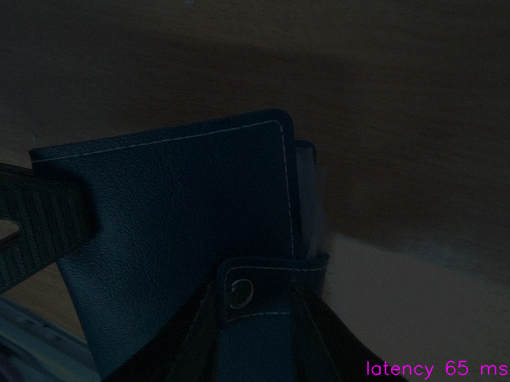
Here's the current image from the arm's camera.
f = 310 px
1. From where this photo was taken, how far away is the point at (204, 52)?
120 millimeters
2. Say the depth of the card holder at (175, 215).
84 millimeters
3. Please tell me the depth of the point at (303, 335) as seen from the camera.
68 millimeters
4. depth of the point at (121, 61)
134 millimeters
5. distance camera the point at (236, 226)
84 millimeters
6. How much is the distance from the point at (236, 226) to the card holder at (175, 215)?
16 millimeters
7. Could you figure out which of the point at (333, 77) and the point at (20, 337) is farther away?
The point at (20, 337)
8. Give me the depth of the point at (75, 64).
143 millimeters
